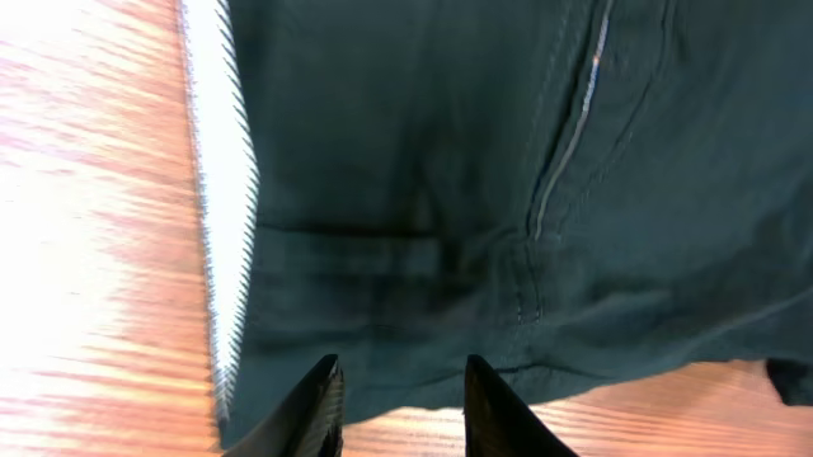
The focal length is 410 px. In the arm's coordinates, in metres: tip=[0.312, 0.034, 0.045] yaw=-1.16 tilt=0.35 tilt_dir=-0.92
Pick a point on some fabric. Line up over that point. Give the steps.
Fabric: at (611, 274)
Going straight down, the gripper lands at: (347, 264)
Gap right in the image ≈ 0.131 m
Gap up in the image ≈ -0.028 m
Image right, in the arm's axes = (cos(yaw), sin(yaw)) = (cos(-1.16), sin(-1.16)) = (0.399, -0.917)
Image up, in the arm's axes = (-sin(yaw), cos(yaw)) = (0.917, 0.399)
Move = gap right × image right + gap up × image up = 0.131 × (0.399, -0.917) + (-0.028) × (0.917, 0.399) = (0.027, -0.131) m
Target = tip + move = (0.312, 0.034) + (0.027, -0.131) = (0.339, -0.097) m
Length of the move = √(0.027² + (-0.131)²) = 0.134 m
Lined up already (within 0.02 m)? 0.134 ≥ 0.02, so no
